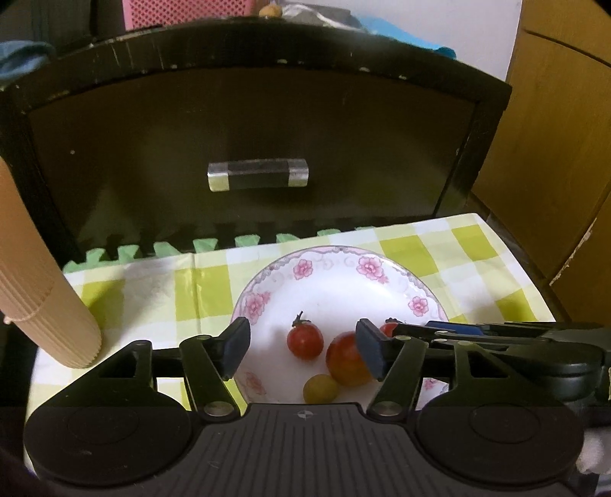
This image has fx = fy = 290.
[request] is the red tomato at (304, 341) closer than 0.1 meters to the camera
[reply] no
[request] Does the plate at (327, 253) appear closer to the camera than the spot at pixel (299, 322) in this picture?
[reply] no
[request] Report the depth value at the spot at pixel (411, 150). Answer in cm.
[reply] Approximately 26.6 centimeters.
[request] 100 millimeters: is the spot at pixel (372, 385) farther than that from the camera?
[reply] yes
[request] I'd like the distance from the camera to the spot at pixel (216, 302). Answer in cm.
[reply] 24.9 centimeters, roughly.
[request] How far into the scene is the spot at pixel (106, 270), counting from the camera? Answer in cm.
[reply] 25.1 centimeters.
